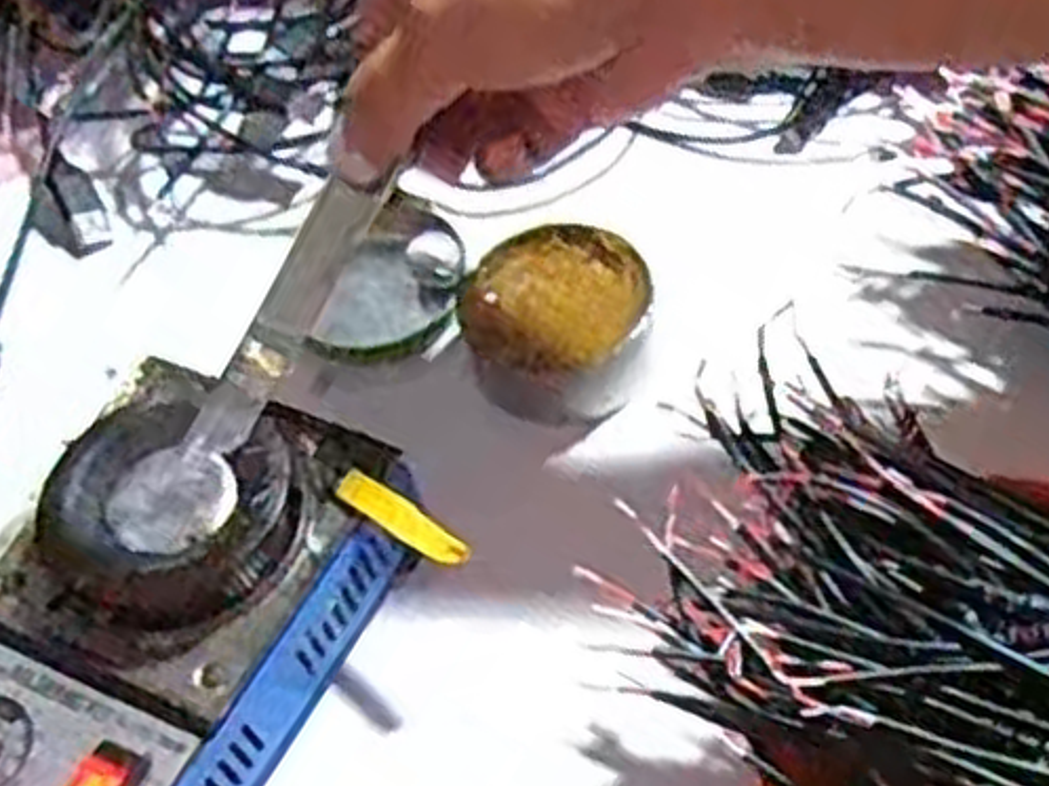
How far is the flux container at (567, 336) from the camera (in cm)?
45.8
